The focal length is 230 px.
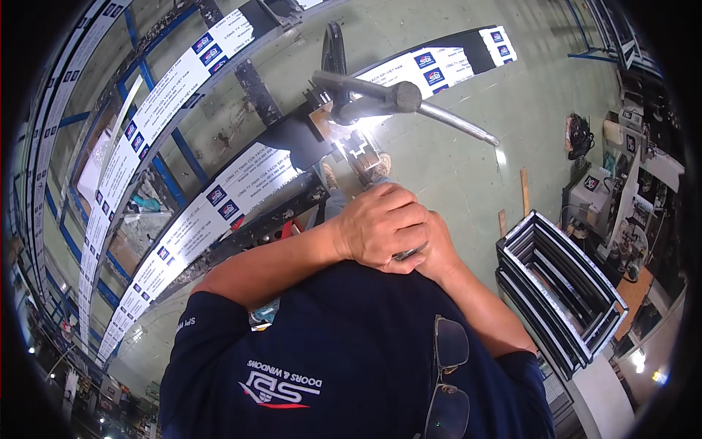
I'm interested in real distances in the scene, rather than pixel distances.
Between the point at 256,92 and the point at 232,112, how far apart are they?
89.6cm

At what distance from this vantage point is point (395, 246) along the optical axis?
262 millimetres

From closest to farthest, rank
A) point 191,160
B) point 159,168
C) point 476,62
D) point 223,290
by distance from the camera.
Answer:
point 223,290, point 476,62, point 159,168, point 191,160

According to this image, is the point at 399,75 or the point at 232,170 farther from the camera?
the point at 232,170

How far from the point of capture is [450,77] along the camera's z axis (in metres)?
0.361

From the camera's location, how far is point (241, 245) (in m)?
0.518

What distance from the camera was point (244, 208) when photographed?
42.7 cm

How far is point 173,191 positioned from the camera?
436 millimetres

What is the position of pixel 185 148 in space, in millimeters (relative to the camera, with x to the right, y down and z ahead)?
(-872, -399, 907)

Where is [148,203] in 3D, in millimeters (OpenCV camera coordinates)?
(-653, -68, 505)

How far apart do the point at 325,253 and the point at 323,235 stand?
0.99 inches

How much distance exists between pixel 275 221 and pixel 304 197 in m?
0.091

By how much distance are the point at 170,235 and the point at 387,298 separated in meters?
0.508

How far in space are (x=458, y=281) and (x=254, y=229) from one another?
448 mm

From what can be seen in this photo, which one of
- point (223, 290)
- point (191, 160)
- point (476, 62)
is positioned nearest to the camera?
point (223, 290)

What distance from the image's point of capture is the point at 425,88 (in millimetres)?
369

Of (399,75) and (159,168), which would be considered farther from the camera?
(159,168)

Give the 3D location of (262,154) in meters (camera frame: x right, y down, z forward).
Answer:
(-0.164, -0.130, 0.386)

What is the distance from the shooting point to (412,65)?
0.345 meters

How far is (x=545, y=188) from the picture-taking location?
67.76 inches

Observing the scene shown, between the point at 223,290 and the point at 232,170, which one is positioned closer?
the point at 223,290

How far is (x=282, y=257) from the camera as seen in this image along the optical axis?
0.985ft

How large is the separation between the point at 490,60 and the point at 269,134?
530mm
